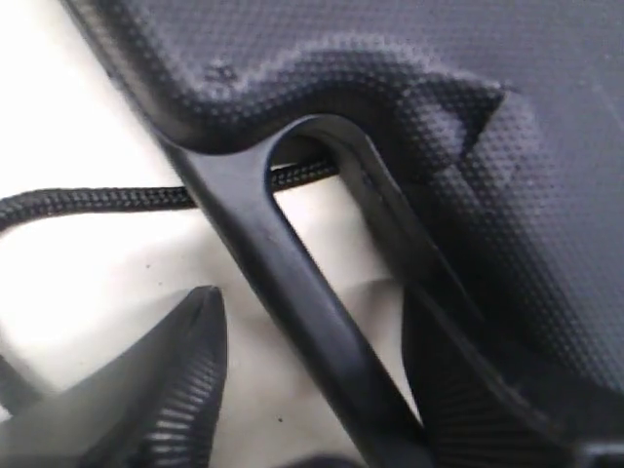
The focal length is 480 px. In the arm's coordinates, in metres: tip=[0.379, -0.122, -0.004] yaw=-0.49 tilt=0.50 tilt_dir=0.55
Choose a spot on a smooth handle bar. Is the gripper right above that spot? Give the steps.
Smooth handle bar: at (292, 292)
Spot straight below the gripper: (316, 339)
Gap right in the image ~ -0.012 m
Gap up in the image ~ 0.015 m
Image right, in the arm's axes = (cos(yaw), sin(yaw)) = (cos(-0.49), sin(-0.49)) = (0.882, -0.471)
Image up, in the arm's axes = (-sin(yaw), cos(yaw)) = (0.471, 0.882)
Move = gap right * image right + gap up * image up = -0.012 * (0.882, -0.471) + 0.015 * (0.471, 0.882) = (-0.004, 0.019) m
Target = tip + move = (0.379, -0.122) + (-0.004, 0.019) = (0.375, -0.103) m
Length of the move = sqrt((-0.004)**2 + 0.019**2) = 0.019 m
Lined up (within 0.02 m)? 0.019 < 0.02, so yes
